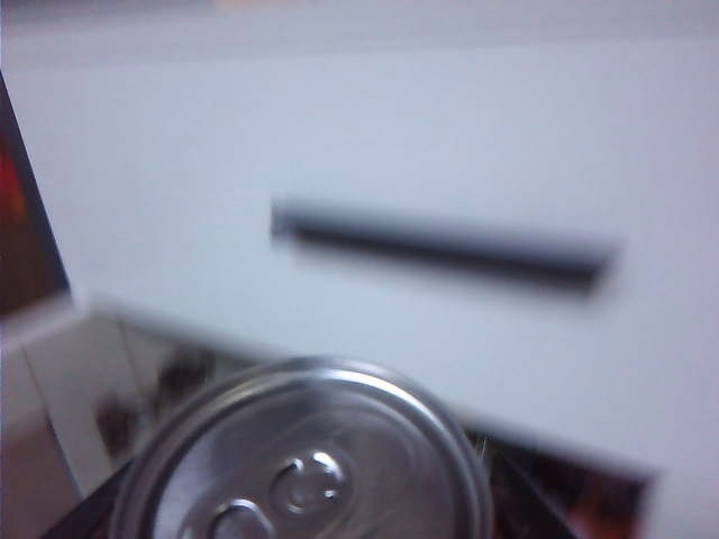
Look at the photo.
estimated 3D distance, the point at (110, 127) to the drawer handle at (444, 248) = 22 cm.
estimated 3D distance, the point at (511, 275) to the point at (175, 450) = 15 cm.
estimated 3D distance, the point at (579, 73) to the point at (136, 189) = 26 cm.
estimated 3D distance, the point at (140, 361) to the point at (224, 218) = 22 cm.
